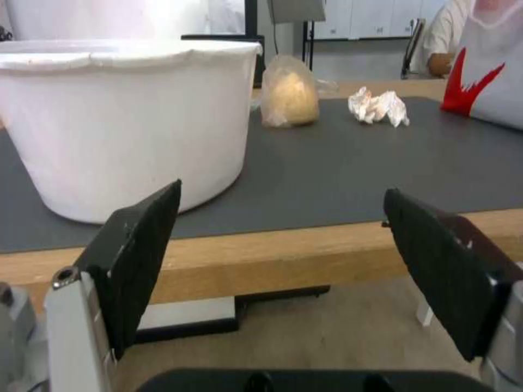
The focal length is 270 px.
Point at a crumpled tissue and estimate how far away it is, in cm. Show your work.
Location: (378, 106)
Edges: (347, 103), (406, 110)
Apparent span = sqrt((406 - 347)^2 + (110 - 103)^2) = 59 px
Real span: about 8.9 cm
Depth = focal length * real span / apparent span = 270 * 8.9 / 59 = 40.7 cm
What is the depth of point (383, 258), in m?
0.193
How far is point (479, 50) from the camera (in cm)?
40.6
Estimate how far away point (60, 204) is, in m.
0.202
